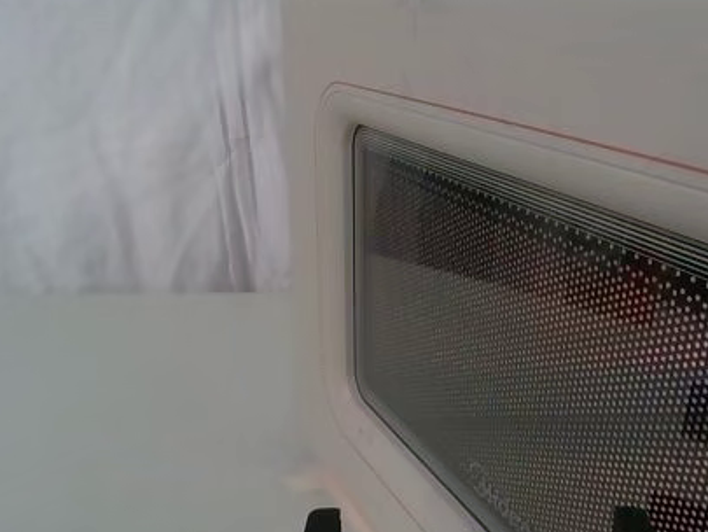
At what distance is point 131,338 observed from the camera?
556 millimetres

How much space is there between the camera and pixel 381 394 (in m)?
0.305

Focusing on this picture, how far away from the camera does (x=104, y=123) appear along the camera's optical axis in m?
0.664

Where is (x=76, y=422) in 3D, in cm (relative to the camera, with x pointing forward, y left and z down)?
(44.9, 17.2, 9.8)

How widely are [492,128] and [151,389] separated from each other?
1.171ft

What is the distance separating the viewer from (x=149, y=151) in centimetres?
67.3

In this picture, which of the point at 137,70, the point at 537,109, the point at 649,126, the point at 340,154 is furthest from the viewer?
the point at 137,70

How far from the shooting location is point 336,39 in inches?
10.85

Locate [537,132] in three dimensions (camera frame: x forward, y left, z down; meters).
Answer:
(0.183, -0.049, -0.036)

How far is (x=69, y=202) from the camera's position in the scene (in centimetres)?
68.8

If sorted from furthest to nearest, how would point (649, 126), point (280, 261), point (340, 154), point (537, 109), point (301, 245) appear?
point (280, 261), point (301, 245), point (340, 154), point (537, 109), point (649, 126)

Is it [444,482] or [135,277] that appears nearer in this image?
[444,482]

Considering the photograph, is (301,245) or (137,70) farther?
(137,70)

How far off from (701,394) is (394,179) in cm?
14.0

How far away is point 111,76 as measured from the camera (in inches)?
25.62

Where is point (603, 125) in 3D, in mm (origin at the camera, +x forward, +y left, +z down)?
(161, -60, -34)

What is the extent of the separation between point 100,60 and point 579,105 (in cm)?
57.1

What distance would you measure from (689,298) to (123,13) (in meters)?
0.596

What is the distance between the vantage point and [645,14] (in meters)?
0.146

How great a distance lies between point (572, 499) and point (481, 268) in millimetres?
77

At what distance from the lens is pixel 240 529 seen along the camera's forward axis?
0.351 meters

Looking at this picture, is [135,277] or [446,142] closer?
[446,142]
